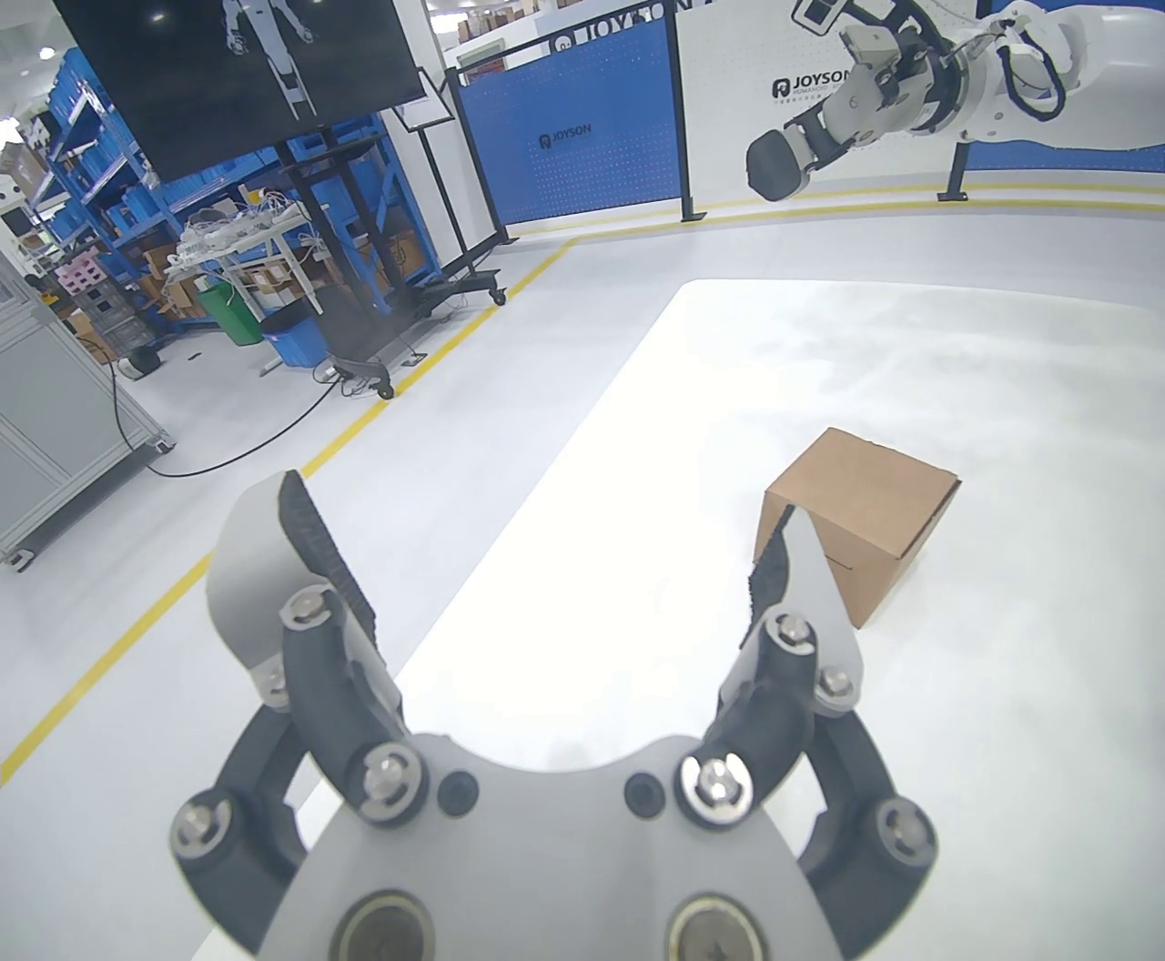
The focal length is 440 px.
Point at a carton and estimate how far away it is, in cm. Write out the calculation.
Position in the image: (876, 501)
Edges: (786, 470), (913, 556)
Apparent size = √((913 - 786)² + (556 - 470)²) = 153 px
Physical size ≈ 8.5 cm
Depth = focal length × physical size / apparent size = 440 × 8.5 / 153 = 24.4 cm
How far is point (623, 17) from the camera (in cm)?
225.1
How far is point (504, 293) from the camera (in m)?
2.571
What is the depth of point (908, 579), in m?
0.295
